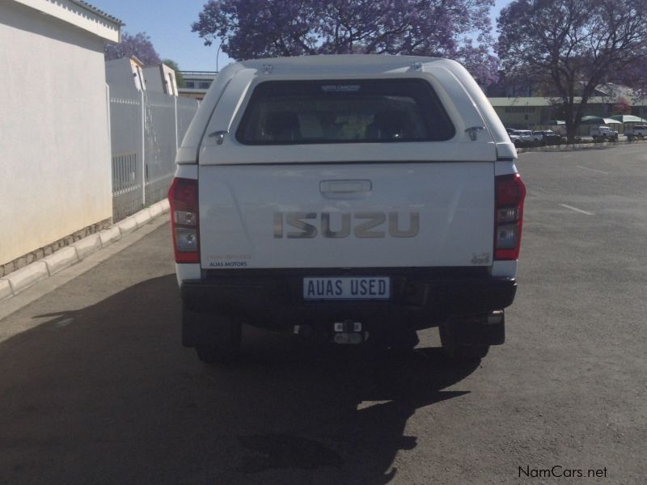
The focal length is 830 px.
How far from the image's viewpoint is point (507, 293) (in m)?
4.39

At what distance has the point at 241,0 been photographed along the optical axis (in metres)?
32.3

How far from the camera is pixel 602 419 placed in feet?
14.7

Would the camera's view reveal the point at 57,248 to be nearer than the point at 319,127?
No

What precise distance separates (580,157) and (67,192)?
2892 centimetres

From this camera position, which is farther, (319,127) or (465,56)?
(465,56)

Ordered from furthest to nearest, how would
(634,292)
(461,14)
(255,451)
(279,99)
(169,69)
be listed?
(461,14) → (169,69) → (634,292) → (279,99) → (255,451)

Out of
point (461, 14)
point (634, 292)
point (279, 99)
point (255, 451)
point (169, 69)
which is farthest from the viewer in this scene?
point (461, 14)

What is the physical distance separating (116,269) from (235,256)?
16.5ft

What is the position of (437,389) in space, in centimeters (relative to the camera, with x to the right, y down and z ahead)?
(70, 89, 503)

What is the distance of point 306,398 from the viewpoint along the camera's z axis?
16.0 ft

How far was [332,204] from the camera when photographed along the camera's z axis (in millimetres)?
4305

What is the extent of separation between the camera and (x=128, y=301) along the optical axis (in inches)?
297

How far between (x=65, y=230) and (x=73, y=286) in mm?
1744

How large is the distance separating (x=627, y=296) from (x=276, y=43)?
1079 inches

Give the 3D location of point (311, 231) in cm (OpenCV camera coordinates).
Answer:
(-6, -6, 434)

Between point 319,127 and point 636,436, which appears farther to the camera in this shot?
point 319,127

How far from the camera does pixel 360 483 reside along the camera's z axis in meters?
3.70

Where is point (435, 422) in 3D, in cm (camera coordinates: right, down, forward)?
(60, 97, 446)

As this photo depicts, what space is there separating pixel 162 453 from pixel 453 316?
5.50 ft

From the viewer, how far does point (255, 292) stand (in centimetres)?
435

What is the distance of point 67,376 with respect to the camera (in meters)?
5.34

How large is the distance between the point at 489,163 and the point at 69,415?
8.76 ft
